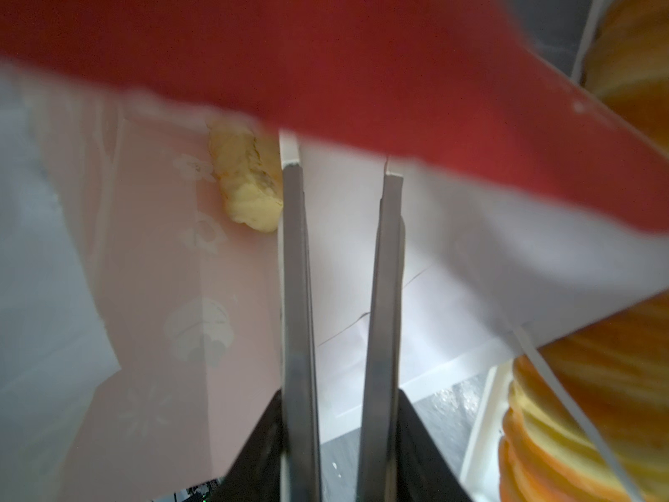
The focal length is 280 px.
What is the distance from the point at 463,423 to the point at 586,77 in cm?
15.7

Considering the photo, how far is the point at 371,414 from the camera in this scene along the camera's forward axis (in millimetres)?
76

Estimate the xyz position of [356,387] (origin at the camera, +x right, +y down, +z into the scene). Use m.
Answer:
(0.015, 0.082, 0.184)

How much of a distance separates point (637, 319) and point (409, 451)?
7.9 centimetres

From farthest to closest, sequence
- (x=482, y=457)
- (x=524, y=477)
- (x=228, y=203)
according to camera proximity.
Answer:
1. (x=228, y=203)
2. (x=482, y=457)
3. (x=524, y=477)

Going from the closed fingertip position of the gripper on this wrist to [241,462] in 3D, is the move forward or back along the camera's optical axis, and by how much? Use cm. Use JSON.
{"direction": "back", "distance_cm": 3.0}

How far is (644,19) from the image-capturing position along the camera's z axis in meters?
0.08

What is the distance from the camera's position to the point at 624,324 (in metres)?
0.09

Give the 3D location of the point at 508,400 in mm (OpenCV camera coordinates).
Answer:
(81, 65, 131)

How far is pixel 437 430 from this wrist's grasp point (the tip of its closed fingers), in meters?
0.10

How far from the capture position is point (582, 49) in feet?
0.33

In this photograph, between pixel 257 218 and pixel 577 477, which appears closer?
pixel 577 477

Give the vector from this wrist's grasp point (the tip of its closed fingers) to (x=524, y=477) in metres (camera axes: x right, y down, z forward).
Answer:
(0.073, 0.035, 0.014)

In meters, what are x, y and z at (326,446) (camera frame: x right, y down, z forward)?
(-0.006, 0.148, 0.231)

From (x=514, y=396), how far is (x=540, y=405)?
1.6cm

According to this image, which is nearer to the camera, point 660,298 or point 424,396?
point 660,298

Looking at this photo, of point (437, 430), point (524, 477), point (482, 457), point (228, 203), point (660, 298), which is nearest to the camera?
point (660, 298)

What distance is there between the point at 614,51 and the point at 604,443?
0.12 metres

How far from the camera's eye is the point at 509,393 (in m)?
0.12

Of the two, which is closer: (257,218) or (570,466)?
(570,466)

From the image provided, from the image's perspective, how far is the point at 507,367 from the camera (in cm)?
12.8

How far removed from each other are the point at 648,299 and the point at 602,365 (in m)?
0.02

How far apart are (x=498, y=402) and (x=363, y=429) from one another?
9.4 cm

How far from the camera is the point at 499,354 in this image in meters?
0.13

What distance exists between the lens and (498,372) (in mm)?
129

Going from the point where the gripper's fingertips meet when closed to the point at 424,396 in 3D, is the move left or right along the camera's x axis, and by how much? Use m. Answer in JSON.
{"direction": "right", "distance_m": 0.050}

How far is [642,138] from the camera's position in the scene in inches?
3.19
